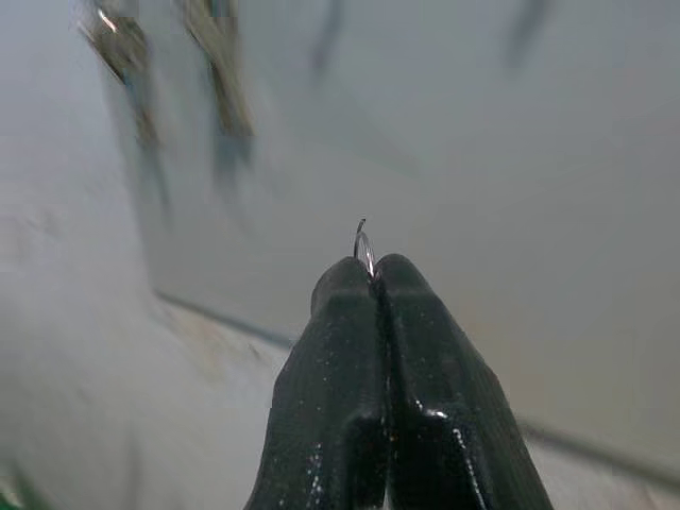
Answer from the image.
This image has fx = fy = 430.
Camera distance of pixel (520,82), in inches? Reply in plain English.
From where the picture was taken, pixel (520,82) is about 4.2 in away.
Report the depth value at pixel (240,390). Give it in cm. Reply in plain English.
Pixel (240,390) appears at a camera distance of 23.9 cm.
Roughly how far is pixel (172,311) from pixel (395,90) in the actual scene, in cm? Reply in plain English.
Pixel (172,311) and pixel (395,90) sit about 19.6 cm from each other.
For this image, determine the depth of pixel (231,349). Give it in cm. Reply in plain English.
The camera sees pixel (231,349) at a depth of 23.2 cm.
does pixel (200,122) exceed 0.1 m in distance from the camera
Yes
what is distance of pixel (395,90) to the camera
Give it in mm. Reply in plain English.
Along the camera's viewing axis, pixel (395,90) is 126 mm out.
